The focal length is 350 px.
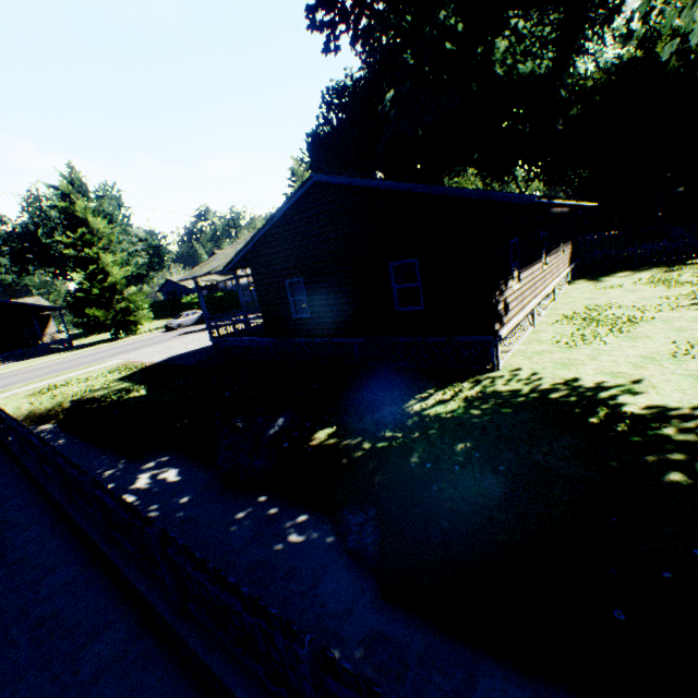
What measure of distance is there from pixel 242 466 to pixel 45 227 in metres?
58.9

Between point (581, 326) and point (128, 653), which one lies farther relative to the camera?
point (581, 326)

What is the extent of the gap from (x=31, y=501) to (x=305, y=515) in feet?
28.0

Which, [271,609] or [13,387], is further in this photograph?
[13,387]

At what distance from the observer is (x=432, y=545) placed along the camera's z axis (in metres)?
4.85

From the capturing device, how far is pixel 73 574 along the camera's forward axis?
6.77m

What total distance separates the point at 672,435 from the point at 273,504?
7676 mm

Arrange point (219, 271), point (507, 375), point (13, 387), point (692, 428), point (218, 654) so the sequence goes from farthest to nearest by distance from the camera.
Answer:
1. point (13, 387)
2. point (219, 271)
3. point (507, 375)
4. point (692, 428)
5. point (218, 654)

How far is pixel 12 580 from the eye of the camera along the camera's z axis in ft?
22.7

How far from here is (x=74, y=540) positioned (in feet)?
25.5

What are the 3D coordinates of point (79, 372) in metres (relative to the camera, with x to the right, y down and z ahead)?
(-17.43, 1.51, 22.53)

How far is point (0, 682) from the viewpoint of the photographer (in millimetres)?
4980

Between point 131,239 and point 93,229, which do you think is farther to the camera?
point 131,239

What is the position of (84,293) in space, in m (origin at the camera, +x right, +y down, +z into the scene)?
(-28.51, -5.94, 37.62)

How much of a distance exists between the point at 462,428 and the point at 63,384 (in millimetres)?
22418

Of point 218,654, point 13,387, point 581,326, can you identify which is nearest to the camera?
point 218,654

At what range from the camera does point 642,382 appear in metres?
7.97

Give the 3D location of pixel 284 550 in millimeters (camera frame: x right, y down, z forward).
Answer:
(-1188, 3685, 6391)

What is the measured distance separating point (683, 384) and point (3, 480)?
19307 mm

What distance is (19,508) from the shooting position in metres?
9.53

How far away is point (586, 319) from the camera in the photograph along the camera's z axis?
44.9 feet

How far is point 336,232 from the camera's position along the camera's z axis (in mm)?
12070

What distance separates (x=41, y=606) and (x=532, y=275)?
1619cm
